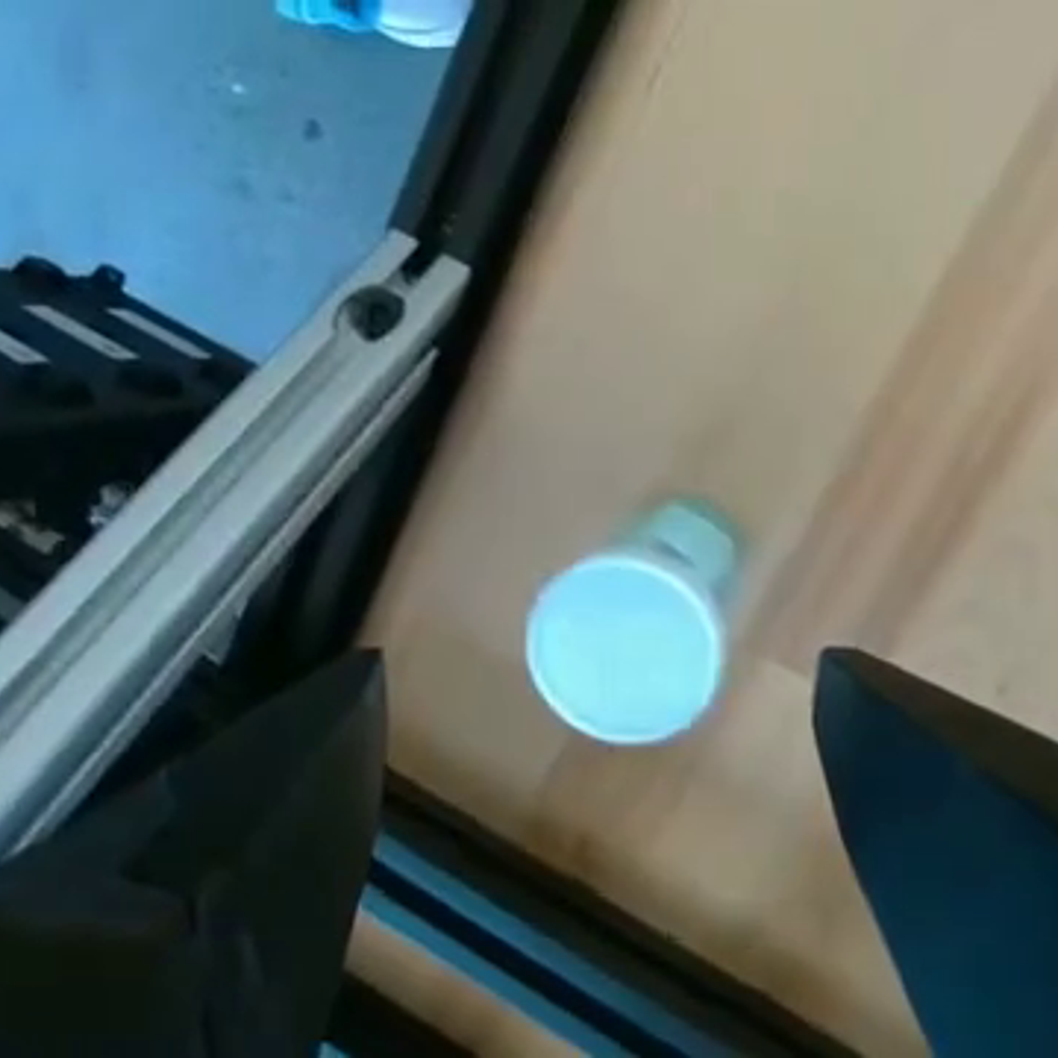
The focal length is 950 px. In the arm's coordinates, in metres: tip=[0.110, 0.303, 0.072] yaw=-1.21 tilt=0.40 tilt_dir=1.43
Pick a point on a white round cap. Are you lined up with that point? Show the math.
White round cap: at (627, 642)
Spot straight below the gripper: (658, 636)
Gap right in the image ≈ -0.005 m
Gap up in the image ≈ -0.001 m
Image right, in the arm's axes = (cos(yaw), sin(yaw)) = (cos(-1.21), sin(-1.21)) = (0.353, -0.936)
Image up, in the arm's axes = (-sin(yaw), cos(yaw)) = (0.936, 0.353)
Move = gap right × image right + gap up × image up = -0.005 × (0.353, -0.936) + (-0.001) × (0.936, 0.353) = (-0.003, 0.004) m
New position = tip + move = (0.110, 0.303) + (-0.003, 0.004) = (0.107, 0.307) m
Length of the move = √((-0.003)² + 0.004²) = 0.005 m
Lined up (within 0.02 m)? 0.005 < 0.02, so yes
